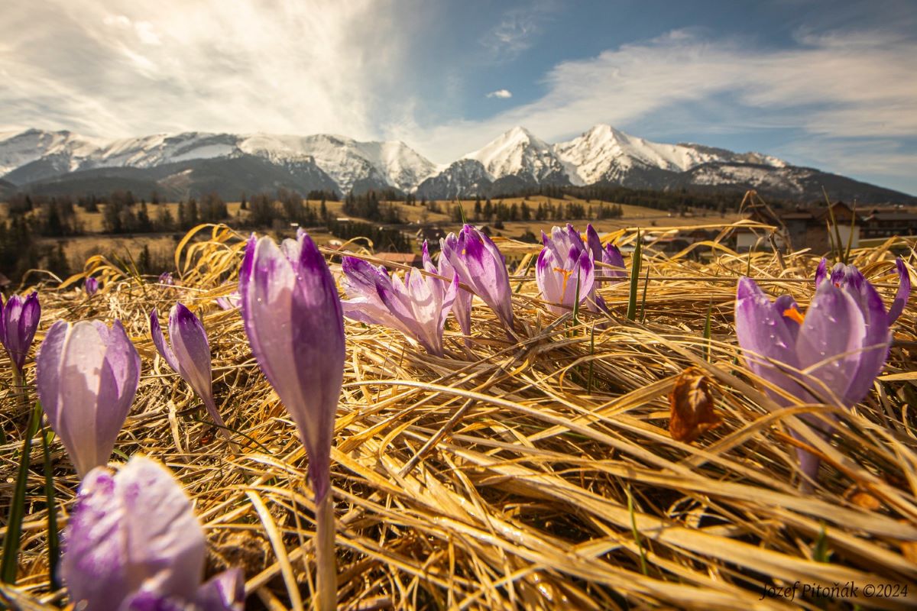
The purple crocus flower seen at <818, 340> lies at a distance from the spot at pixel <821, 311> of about 0.7 centimeters.
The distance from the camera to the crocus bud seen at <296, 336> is 11.8 centimeters.
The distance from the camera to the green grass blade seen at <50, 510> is 12.1 centimeters.
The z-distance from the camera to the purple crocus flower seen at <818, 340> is 12.2 centimeters.
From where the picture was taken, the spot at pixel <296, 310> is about 11.8 centimeters away.
